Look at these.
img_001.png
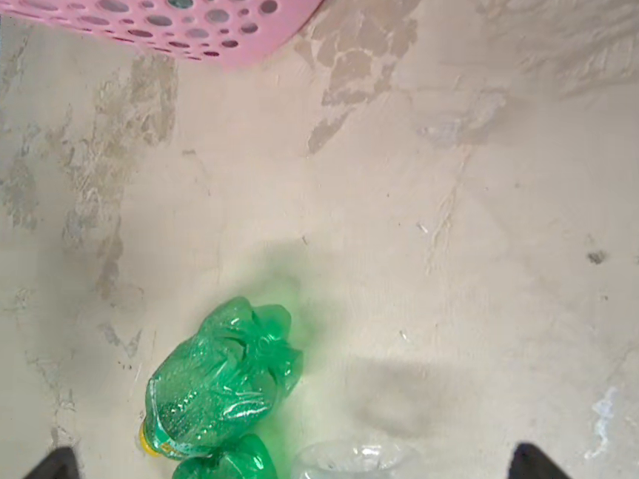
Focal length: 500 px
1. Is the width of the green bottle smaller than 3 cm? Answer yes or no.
no
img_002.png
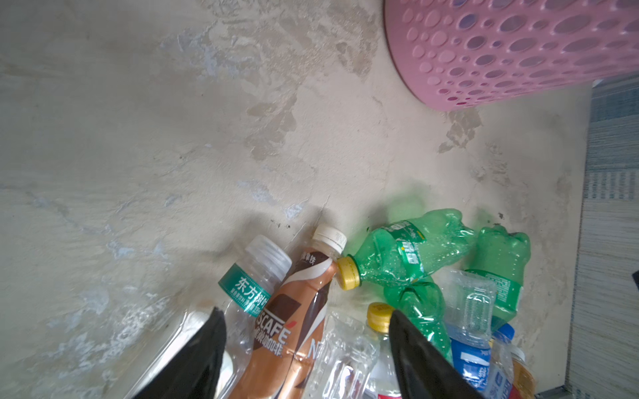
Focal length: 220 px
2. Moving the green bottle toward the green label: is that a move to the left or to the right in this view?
left
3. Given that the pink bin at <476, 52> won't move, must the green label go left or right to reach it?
right
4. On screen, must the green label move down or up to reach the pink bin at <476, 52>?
up
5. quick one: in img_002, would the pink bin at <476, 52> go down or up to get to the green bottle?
down
